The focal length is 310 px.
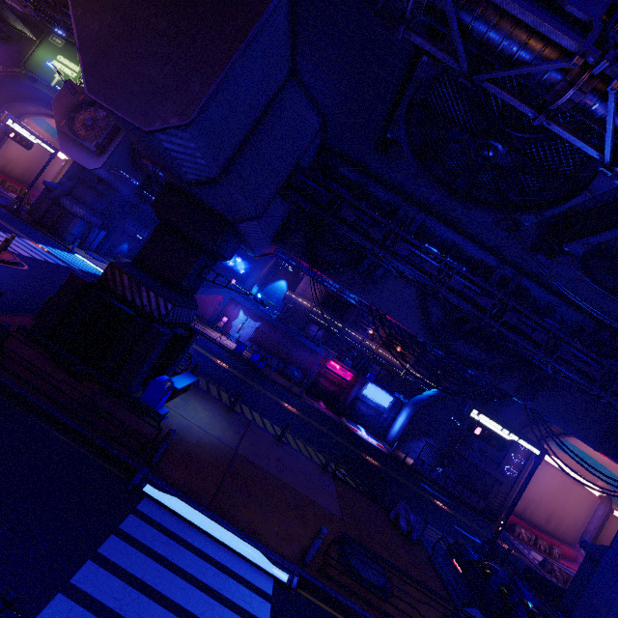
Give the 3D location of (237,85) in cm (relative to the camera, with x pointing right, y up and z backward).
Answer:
(-194, 604, -834)

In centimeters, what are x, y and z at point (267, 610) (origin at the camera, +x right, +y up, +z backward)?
(-90, -665, -680)

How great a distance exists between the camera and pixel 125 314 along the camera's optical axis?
1091cm

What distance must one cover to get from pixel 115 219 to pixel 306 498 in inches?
1488

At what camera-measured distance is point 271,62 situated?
9.18 meters

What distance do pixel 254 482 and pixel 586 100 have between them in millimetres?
12479

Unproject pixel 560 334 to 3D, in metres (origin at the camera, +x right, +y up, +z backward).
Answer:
(9.70, -0.99, -11.91)

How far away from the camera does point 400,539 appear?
13.5 meters

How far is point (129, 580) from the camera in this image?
18.7 ft

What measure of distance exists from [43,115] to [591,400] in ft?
197

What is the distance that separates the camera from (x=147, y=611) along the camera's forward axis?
541 cm

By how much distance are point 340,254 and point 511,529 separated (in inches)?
1279

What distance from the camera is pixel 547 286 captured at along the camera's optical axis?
527 inches

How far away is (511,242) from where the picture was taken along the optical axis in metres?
12.1

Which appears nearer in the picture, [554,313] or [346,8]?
[346,8]

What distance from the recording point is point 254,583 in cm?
724

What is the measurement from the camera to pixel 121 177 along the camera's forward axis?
103 feet

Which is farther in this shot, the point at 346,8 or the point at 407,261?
the point at 407,261

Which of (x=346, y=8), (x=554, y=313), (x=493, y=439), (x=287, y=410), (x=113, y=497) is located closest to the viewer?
(x=113, y=497)

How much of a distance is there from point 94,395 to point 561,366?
16.8 m

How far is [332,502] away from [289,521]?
368 centimetres

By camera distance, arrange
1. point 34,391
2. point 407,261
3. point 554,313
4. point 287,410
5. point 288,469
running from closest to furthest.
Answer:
1. point 34,391
2. point 407,261
3. point 288,469
4. point 554,313
5. point 287,410

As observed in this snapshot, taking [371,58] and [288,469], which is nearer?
[371,58]
